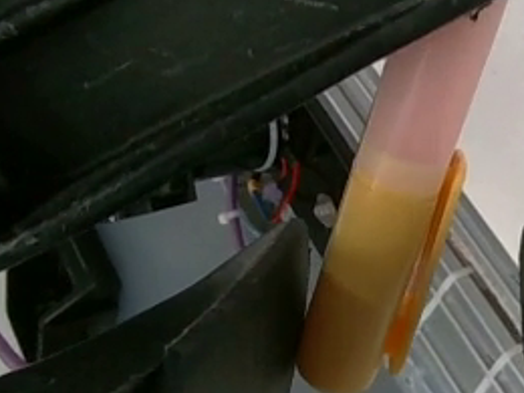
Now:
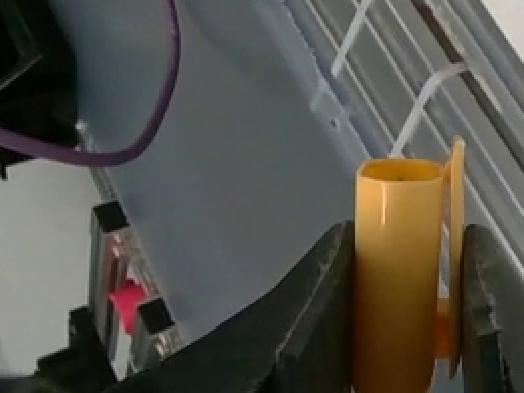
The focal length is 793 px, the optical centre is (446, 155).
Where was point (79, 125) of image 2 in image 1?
hidden
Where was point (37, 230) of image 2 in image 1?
out of view
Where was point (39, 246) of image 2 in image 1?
out of view
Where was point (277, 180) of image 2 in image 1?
out of view
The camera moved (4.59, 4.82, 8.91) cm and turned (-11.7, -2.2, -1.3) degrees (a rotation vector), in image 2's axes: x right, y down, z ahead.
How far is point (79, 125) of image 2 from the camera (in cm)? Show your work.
Match in image 1: hidden, so can't triangulate
Depth ~ 80.3 cm
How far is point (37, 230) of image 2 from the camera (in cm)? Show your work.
Match in image 1: out of view, so can't triangulate
Depth ~ 218.0 cm
